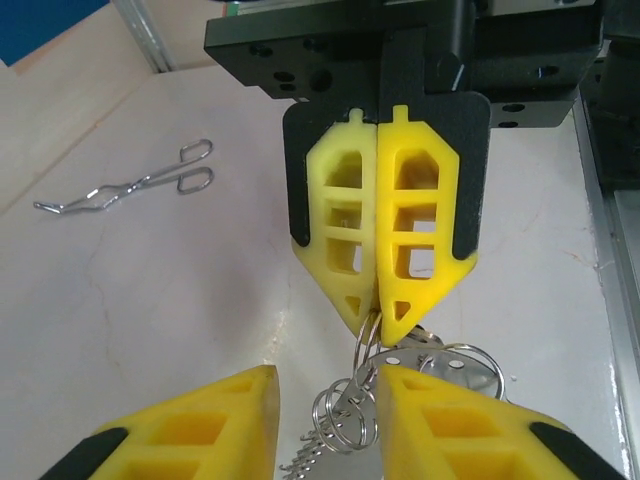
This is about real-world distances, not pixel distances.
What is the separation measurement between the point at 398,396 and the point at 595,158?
354 millimetres

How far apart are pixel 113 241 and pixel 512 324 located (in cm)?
40.4

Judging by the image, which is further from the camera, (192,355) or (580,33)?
(192,355)

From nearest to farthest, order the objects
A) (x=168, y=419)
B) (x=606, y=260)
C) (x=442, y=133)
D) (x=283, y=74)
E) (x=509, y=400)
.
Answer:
(x=168, y=419) < (x=442, y=133) < (x=283, y=74) < (x=509, y=400) < (x=606, y=260)

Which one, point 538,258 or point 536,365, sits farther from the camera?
point 538,258

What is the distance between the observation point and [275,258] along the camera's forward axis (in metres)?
0.35

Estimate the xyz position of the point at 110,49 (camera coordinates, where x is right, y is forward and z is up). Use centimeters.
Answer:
(-39.8, 73.8, 36.0)

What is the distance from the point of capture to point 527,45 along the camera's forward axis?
102mm

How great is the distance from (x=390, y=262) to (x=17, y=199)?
688mm

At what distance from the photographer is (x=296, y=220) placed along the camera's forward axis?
11.2 cm

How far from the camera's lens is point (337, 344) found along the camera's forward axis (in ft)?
0.93

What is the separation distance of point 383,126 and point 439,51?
0.02 metres

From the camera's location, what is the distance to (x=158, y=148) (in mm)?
558

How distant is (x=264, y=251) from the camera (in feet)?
1.19

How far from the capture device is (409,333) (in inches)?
4.70

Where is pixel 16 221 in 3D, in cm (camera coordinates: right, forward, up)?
(-40.9, 52.3, 2.4)

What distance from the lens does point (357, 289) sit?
0.11 m
